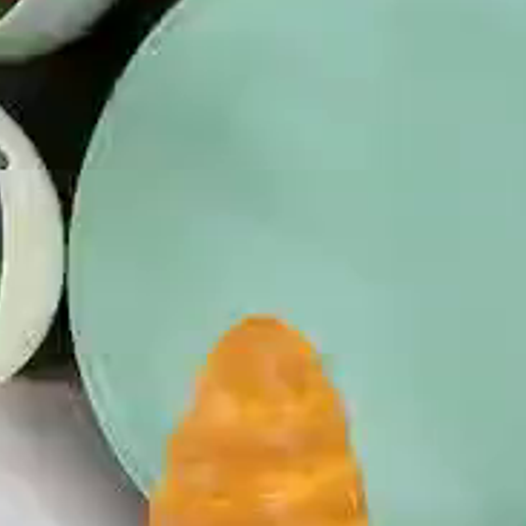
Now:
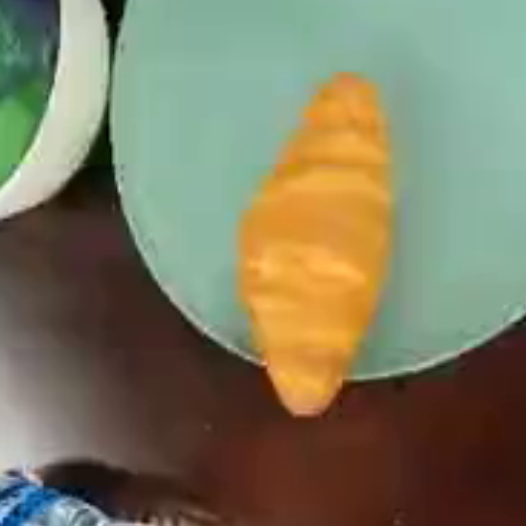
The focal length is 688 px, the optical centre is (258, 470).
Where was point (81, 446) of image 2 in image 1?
out of view
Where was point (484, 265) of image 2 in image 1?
[482, 478]
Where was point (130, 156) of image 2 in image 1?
[91, 340]
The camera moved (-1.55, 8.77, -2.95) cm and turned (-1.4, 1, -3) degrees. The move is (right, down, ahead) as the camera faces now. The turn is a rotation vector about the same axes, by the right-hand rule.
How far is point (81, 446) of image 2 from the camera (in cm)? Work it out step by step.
Same point in image 1: out of view, so can't triangulate
Depth by eye ≈ 41.9 cm
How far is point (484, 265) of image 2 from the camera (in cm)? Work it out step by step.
Same point in image 1: (482, 478)
Lens distortion: small
Corrected for the turn = (482, 478) rotated by (1.4, -1, 3) degrees = (468, 473)
Disparity in y = 473 - 265 = 208 px
Pixels from centre = 473 - 470 = 3 px
Depth = (focal length · move down - pixels from centre · move ahead) / disparity = (688 · 8.77 - 3 · (-2.95)) / 208 = (6033.76 - (-8.85)) / 208 = 6042.61 / 208 = 29.1 cm
